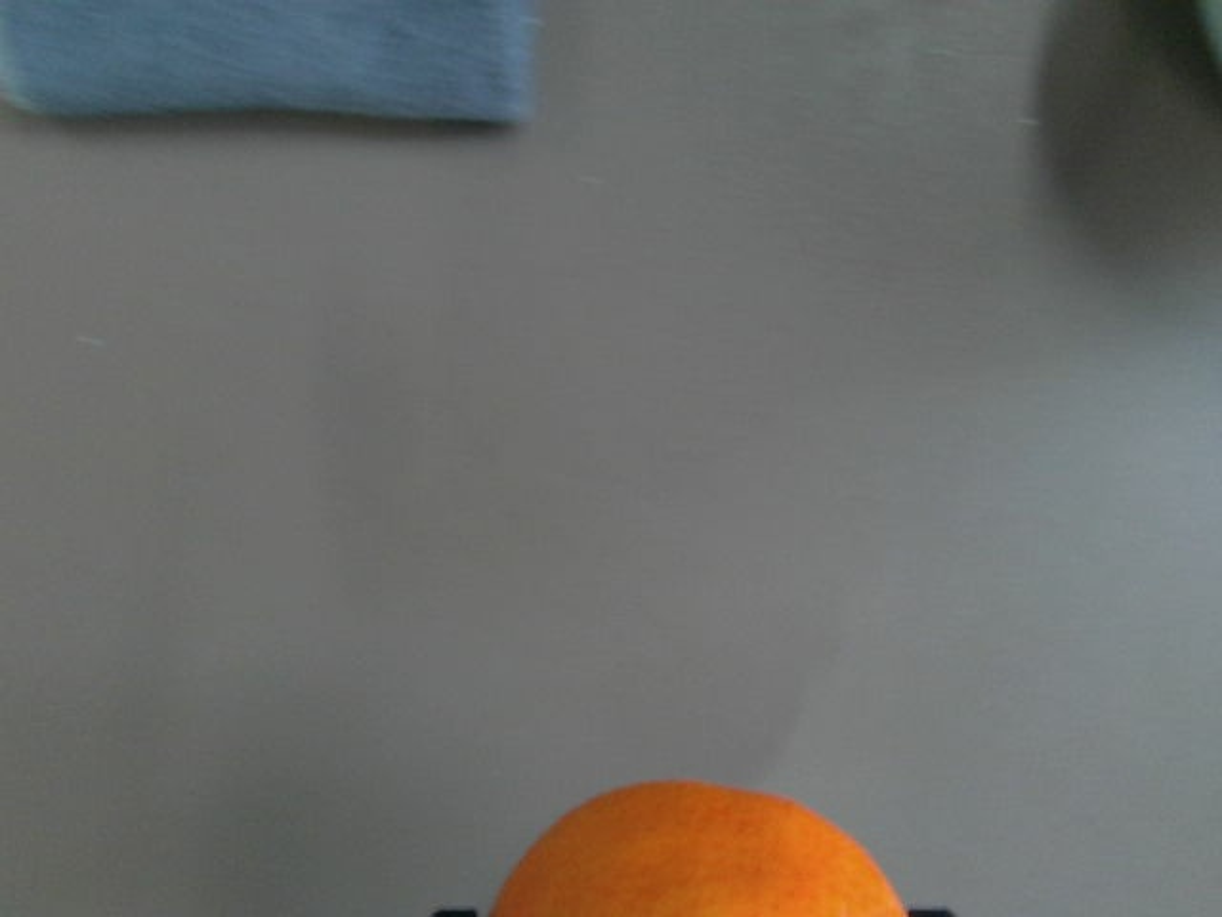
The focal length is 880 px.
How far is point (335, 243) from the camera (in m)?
0.230
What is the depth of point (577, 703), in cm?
23.1
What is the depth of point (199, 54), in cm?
21.6
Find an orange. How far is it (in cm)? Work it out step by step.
Position in the image: (673, 849)
Edge pixels: (531, 849), (863, 849)
Size in pixels = 863 - 531 = 332 px
Actual size ≈ 5.7 cm
Depth = focal length * actual size / size in pixels = 880 * 5.7 / 332 = 15.1 cm
